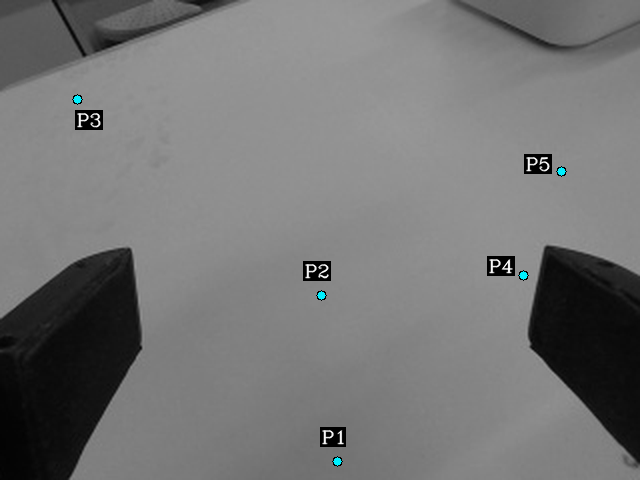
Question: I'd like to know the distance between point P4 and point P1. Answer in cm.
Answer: Around 10.4 cm

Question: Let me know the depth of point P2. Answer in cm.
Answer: Around 18.7 cm

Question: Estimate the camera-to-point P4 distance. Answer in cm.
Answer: Around 18.3 cm

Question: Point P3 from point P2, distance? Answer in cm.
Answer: Around 26.7 cm

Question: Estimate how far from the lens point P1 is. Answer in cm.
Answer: Around 14.5 cm

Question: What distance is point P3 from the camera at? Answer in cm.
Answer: Around 32.2 cm

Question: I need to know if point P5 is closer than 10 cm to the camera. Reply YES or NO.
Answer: NO

